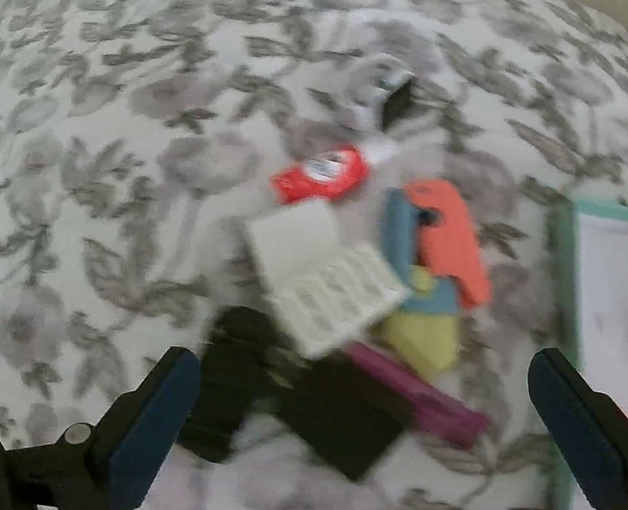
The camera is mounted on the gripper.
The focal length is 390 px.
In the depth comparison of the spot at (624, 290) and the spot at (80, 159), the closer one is the spot at (624, 290).
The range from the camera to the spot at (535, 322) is 18.9 centimetres.
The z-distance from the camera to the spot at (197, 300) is 20.6 centimetres.
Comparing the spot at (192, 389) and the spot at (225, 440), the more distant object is the spot at (225, 440).
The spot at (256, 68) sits 25.8 centimetres from the camera.
